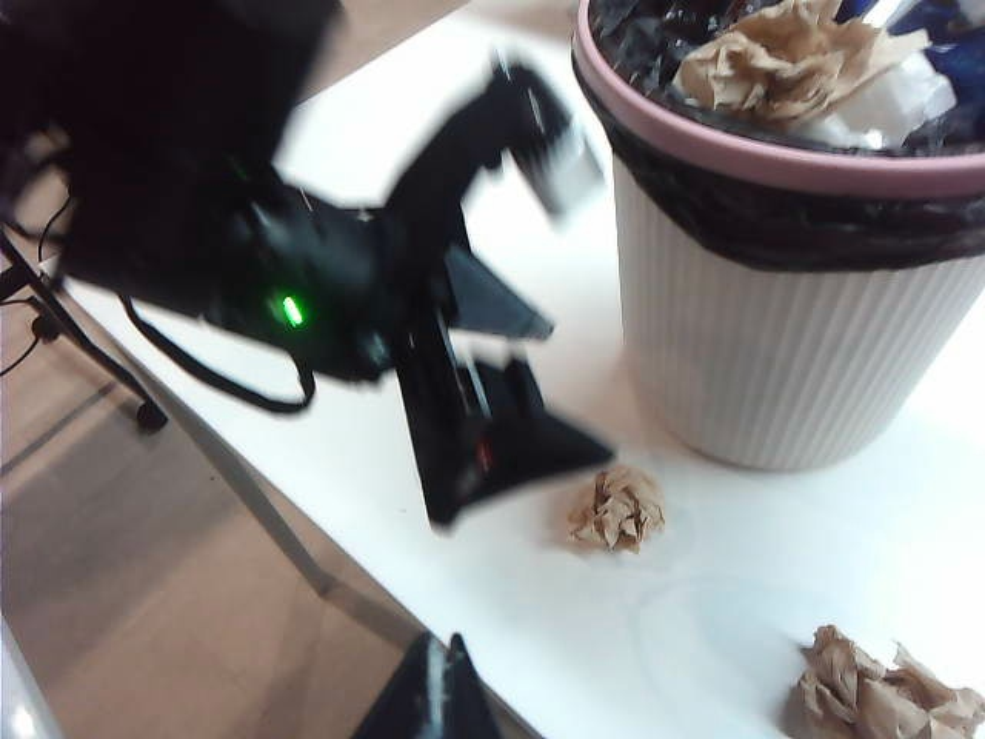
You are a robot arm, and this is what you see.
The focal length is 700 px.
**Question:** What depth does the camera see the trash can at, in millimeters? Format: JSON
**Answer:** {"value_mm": 313}

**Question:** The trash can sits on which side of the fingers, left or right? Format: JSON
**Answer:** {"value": "right"}

